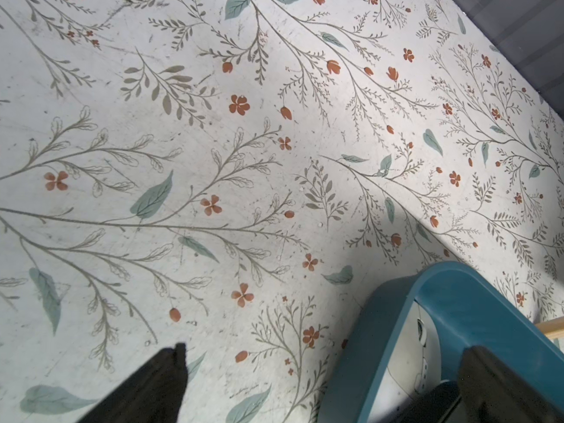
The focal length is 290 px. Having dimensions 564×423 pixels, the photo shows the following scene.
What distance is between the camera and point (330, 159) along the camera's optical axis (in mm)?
252

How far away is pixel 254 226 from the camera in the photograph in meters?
0.220

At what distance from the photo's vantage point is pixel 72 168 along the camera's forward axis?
0.637ft

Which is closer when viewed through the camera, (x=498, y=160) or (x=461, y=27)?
(x=498, y=160)

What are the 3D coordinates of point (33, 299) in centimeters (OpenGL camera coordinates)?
(-13.1, -4.3, -17.7)

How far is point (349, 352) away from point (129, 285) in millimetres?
150

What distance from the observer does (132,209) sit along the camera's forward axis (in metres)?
0.199

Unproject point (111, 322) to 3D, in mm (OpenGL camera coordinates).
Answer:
(-96, -59, -185)

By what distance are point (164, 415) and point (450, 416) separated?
0.538ft

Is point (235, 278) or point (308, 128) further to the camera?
point (308, 128)

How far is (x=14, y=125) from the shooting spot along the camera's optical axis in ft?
0.622

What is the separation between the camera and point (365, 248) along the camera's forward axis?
245 millimetres

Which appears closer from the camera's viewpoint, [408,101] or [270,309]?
[270,309]

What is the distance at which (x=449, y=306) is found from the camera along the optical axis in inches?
9.36

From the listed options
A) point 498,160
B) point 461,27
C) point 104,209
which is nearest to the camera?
point 104,209

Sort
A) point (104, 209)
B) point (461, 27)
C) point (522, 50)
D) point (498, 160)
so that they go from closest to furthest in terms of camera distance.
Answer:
point (104, 209), point (498, 160), point (461, 27), point (522, 50)

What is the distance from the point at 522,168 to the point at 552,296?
15.0 centimetres

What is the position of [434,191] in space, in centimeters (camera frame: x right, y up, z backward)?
(15.9, 2.0, -28.4)

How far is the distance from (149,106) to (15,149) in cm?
7.5

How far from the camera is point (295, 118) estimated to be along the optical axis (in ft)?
0.817

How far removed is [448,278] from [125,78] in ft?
0.869

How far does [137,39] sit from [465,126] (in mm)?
338

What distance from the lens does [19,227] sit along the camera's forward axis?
0.182 m
